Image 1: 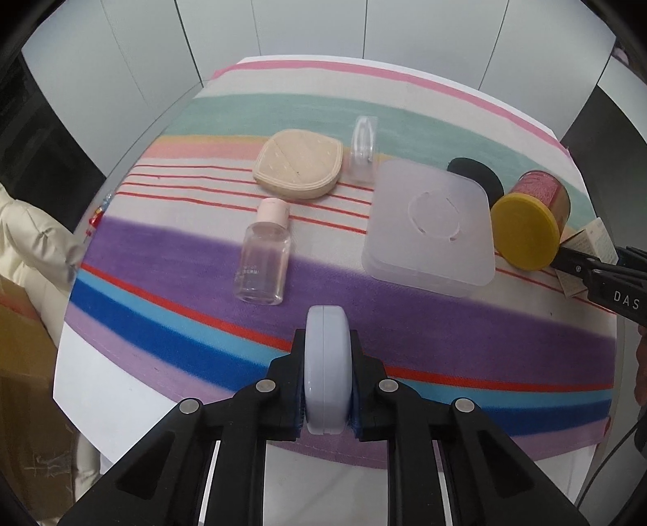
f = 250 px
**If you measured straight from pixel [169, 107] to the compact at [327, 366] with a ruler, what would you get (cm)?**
142.0

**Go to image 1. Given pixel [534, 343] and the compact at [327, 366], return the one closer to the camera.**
compact at [327, 366]

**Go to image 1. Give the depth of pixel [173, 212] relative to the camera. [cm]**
17.2

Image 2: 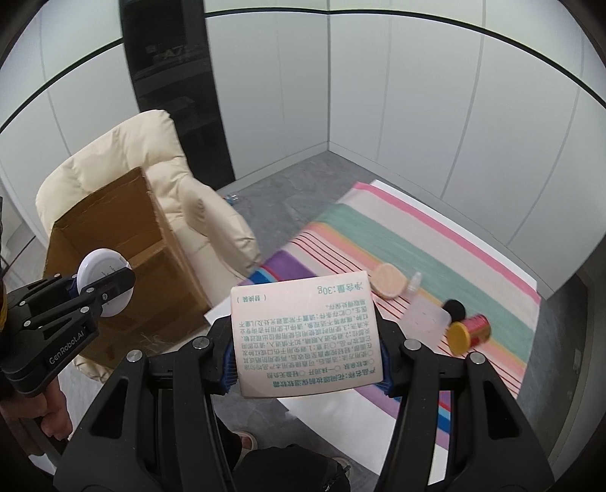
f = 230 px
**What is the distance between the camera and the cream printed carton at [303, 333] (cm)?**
7.4

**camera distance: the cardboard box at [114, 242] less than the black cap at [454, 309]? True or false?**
false

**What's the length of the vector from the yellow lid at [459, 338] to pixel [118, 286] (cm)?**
43.4

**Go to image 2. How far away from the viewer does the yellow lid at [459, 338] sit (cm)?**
28.4

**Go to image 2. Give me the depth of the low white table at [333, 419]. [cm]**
25.5

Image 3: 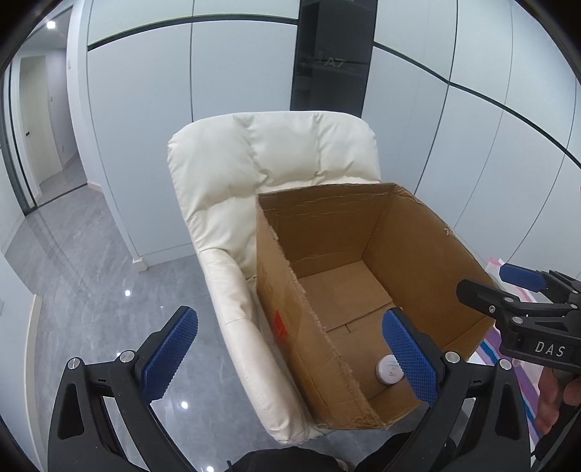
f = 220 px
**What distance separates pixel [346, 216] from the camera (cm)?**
39.6

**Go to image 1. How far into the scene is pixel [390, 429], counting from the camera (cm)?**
6.1

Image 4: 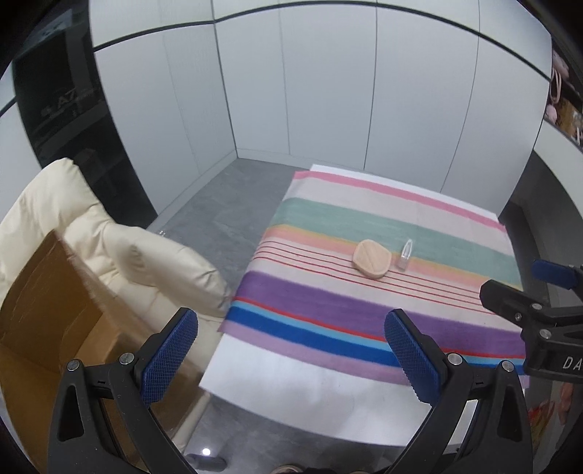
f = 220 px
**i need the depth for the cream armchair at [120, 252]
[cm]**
33.8

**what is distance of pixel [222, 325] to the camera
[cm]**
30.8

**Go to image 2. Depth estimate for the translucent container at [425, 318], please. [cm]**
32.4

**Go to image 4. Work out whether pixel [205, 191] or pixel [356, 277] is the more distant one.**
pixel [205, 191]

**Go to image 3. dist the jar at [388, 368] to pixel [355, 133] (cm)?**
52.6

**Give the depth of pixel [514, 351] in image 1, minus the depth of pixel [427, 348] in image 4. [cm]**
5.6

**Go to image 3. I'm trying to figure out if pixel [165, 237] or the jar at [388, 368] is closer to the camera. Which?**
jar at [388, 368]

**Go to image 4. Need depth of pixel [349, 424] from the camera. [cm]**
20.4

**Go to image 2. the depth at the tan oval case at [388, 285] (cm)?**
38.1

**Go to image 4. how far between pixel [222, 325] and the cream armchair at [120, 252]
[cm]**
24.9

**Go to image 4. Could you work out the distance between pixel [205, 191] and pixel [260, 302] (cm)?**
115.0

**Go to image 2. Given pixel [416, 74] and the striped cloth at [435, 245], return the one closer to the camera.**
striped cloth at [435, 245]

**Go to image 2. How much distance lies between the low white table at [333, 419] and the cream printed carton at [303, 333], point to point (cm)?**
29.2

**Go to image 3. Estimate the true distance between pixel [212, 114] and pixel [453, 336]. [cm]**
92.1

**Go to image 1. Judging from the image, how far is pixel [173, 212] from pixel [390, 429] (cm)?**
20.0

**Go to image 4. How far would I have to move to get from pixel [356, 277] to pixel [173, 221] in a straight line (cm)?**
111.1

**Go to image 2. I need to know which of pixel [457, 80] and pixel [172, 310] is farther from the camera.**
pixel [457, 80]

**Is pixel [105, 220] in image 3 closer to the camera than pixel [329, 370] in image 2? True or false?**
false

